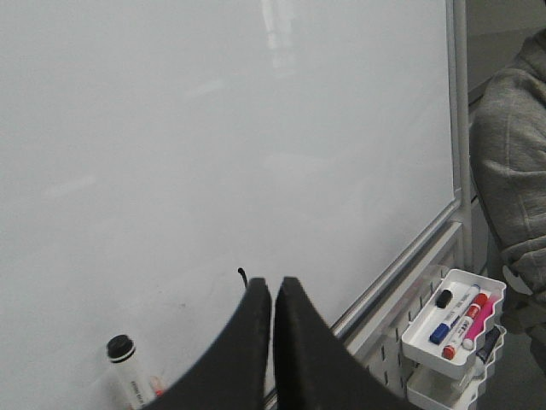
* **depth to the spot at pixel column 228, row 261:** 12.6 in
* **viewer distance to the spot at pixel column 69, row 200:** 9.2 in
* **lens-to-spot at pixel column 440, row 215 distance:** 24.9 in
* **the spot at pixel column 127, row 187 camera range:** 10.1 in
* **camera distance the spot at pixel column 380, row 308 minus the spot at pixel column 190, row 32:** 9.9 in
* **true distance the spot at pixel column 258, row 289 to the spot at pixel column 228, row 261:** 8.8 in
